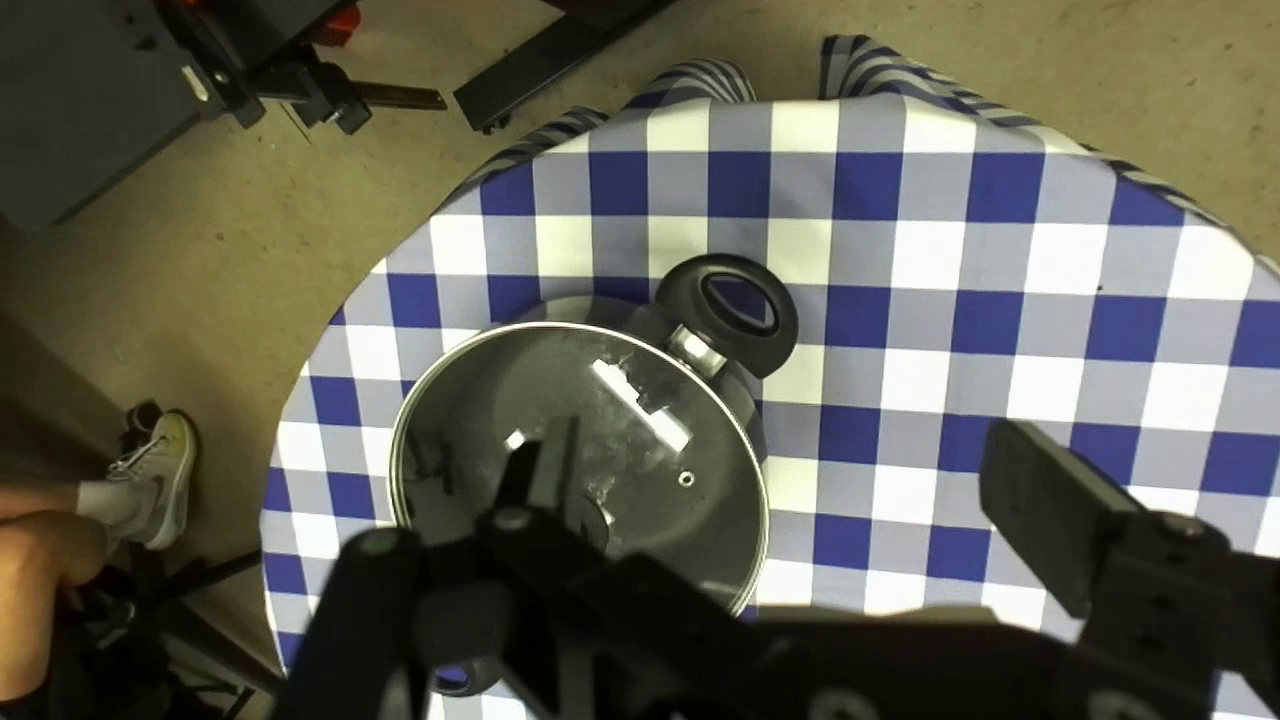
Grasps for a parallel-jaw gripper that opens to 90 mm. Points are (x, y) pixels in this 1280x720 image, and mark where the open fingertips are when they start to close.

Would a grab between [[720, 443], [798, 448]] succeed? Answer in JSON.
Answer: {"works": true}

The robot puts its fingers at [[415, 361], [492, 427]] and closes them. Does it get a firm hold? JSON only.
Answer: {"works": false, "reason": "off_balance"}

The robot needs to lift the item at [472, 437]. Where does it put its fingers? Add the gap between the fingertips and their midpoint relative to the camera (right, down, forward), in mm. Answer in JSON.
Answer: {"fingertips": [[443, 333], [528, 392]], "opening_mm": 67, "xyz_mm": [-99, 2, 472]}

